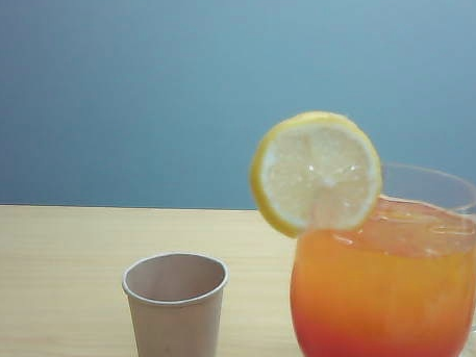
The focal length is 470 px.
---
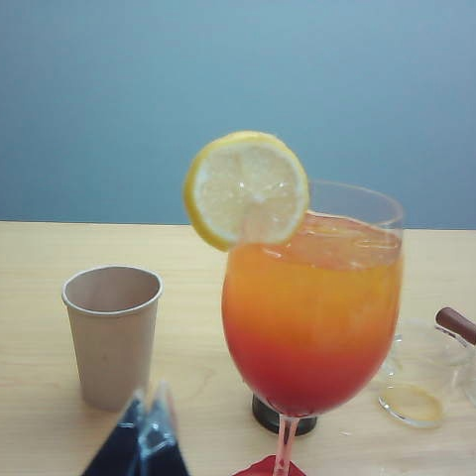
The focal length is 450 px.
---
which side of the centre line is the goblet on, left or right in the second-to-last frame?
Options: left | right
right
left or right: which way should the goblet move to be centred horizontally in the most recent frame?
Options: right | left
left
